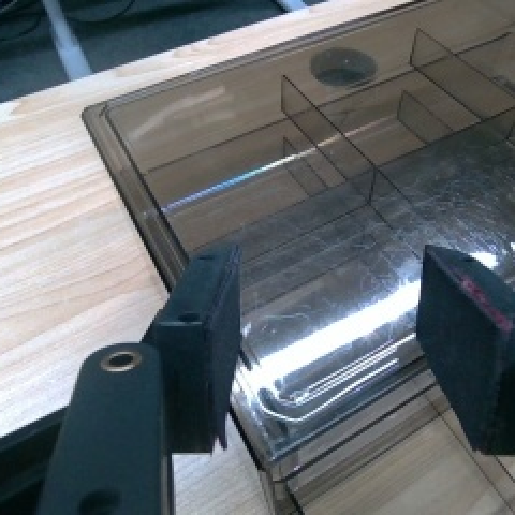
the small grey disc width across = 17 mm
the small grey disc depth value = 206 mm
